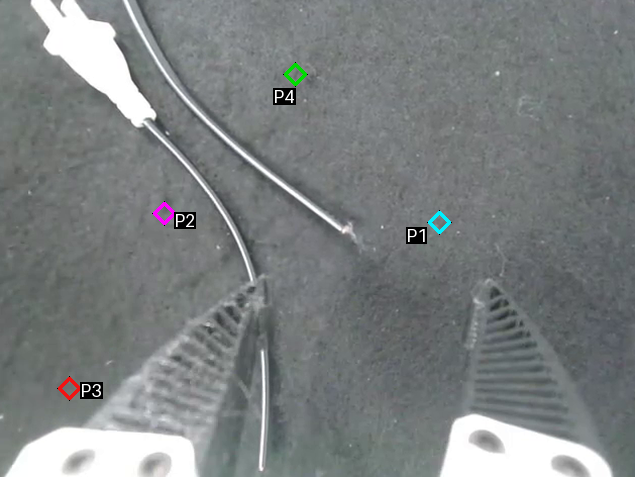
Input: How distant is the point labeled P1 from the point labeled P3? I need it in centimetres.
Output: Around 14.3 centimetres.
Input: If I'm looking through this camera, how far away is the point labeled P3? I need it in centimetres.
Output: Approximately 16.2 centimetres.
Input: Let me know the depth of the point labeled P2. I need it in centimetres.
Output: 16.6 centimetres.
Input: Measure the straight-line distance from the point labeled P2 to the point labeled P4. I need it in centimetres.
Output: Looks like 7.0 centimetres.
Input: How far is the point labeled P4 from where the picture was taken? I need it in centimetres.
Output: About 16.8 centimetres from the camera.
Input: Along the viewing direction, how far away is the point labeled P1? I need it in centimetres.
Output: Its depth is about 16.2 centimetres.
